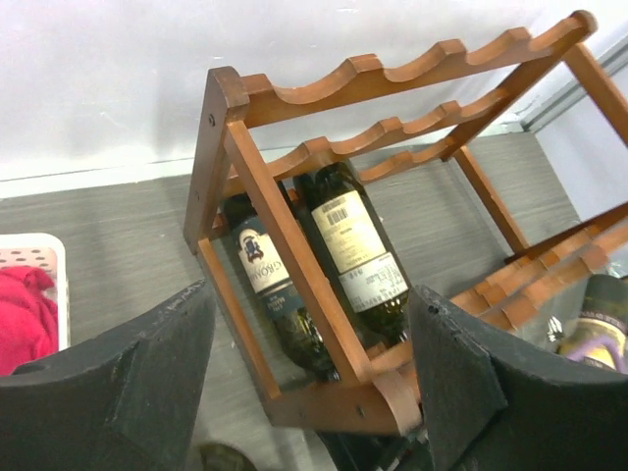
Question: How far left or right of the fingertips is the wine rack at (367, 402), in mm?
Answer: 30 mm to the right.

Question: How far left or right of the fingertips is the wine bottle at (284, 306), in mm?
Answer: 30 mm to the left.

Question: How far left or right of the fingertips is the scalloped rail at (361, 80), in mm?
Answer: 36 mm to the right.

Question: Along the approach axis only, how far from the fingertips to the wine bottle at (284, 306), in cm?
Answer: Around 13.5 cm.

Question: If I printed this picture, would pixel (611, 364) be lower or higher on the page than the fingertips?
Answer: Lower.

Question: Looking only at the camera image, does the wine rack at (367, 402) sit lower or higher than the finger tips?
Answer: Lower.

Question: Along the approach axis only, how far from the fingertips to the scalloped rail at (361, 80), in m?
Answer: Around 0.211 m.

